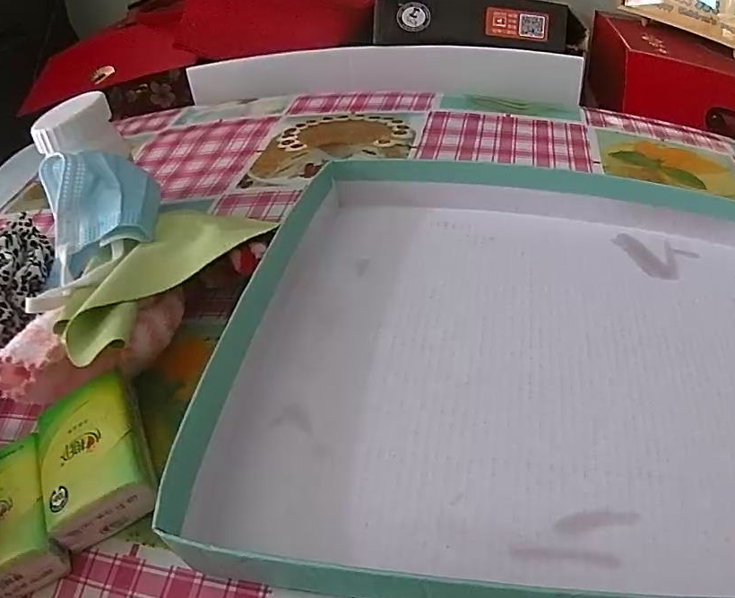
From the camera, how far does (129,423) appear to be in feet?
0.658

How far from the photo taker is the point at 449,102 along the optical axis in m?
0.443

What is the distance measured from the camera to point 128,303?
0.221 m

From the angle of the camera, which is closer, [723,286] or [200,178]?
[723,286]

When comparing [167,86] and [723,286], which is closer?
[723,286]

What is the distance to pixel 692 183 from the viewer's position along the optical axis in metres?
0.339

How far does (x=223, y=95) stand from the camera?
0.574m

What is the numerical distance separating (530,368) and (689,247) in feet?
0.471

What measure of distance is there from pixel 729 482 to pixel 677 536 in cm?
3.5

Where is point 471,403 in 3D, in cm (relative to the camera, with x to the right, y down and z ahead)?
(4.1, 4.0, 20.9)

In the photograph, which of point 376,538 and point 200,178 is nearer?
point 376,538

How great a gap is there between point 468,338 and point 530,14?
0.394 m

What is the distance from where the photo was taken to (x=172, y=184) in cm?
40.3

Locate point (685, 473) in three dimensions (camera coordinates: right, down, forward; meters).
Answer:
(0.118, 0.059, 0.172)

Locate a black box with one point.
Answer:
[471,20]

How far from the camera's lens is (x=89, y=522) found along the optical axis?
0.178 metres

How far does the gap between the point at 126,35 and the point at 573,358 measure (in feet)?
2.392

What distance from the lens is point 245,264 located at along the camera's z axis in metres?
0.256
